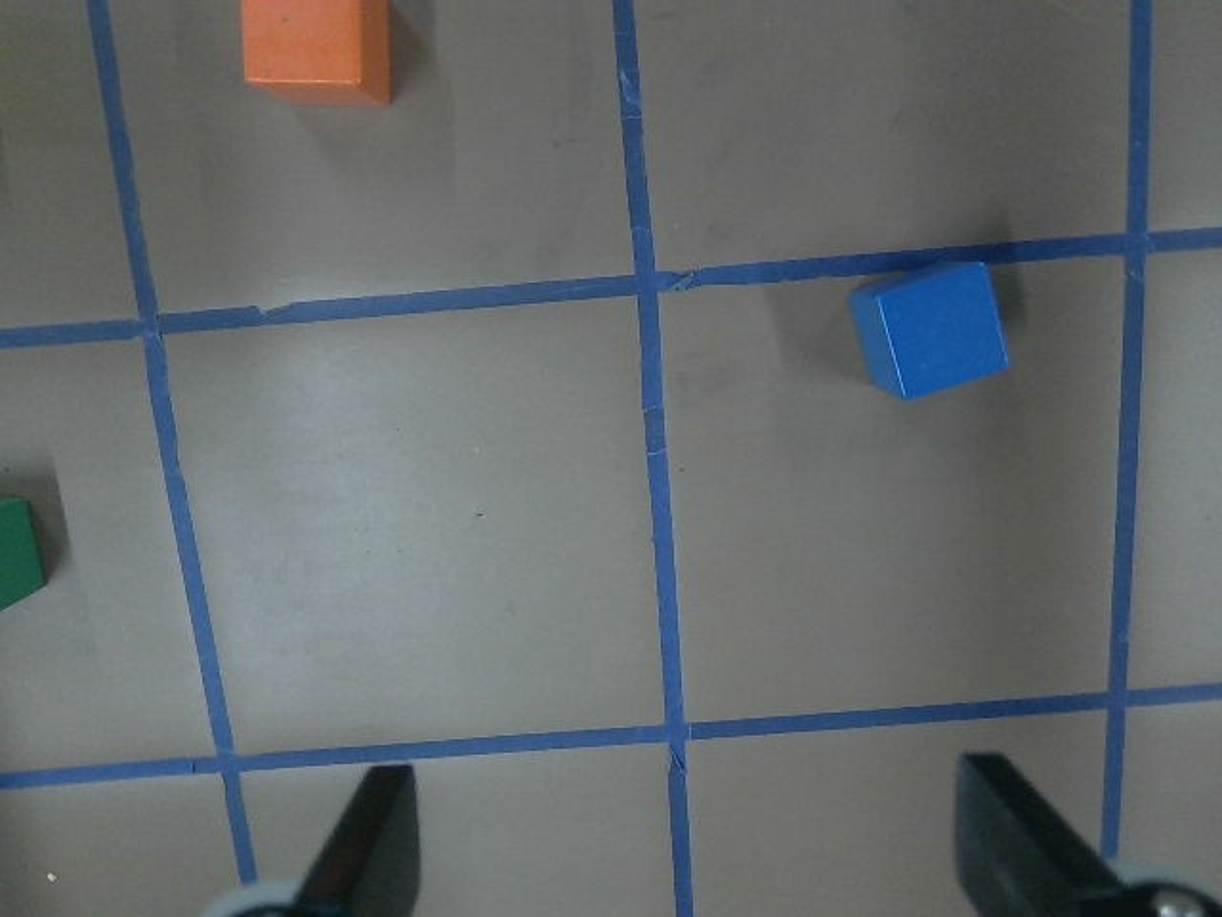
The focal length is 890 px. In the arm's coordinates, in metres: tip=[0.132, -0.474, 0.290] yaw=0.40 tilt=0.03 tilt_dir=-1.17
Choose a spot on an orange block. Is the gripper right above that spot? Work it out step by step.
Orange block: pixel (316, 52)
Spot straight below the gripper: (642, 496)
Gap right in the image ≈ -0.131 m
Gap up in the image ≈ 0.199 m
Image right, in the arm's axes = (cos(yaw), sin(yaw)) = (cos(0.40), sin(0.40)) = (0.921, 0.389)
Image up, in the arm's axes = (-sin(yaw), cos(yaw)) = (-0.389, 0.921)
Move = gap right * image right + gap up * image up = -0.131 * (0.921, 0.389) + 0.199 * (-0.389, 0.921) = (-0.198, 0.132) m
New position = tip + move = (0.132, -0.474) + (-0.198, 0.132) = (-0.066, -0.342) m
Distance to move = sqrt((-0.198)^2 + 0.132^2) = 0.238 m
Lined up (within 0.02 m)? 0.238 >= 0.02, so no
